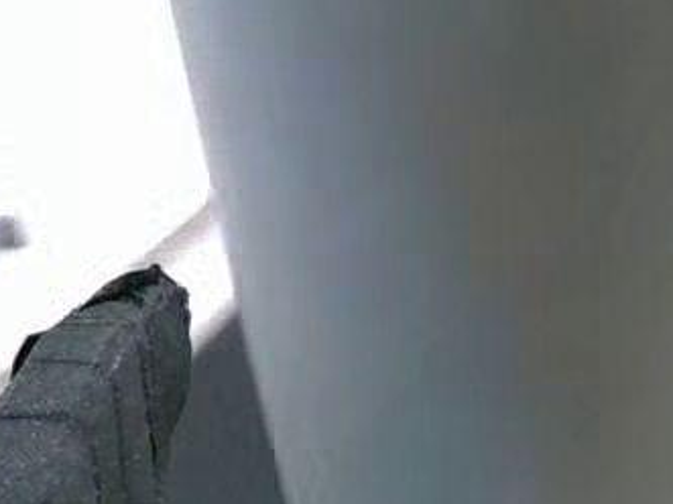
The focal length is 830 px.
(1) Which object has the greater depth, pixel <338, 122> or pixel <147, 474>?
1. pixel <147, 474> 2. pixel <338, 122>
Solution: 1
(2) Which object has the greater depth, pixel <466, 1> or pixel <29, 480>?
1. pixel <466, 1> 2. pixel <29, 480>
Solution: 2
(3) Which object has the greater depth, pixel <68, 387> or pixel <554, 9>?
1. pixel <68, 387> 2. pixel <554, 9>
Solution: 1
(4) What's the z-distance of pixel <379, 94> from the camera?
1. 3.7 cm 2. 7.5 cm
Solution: 1
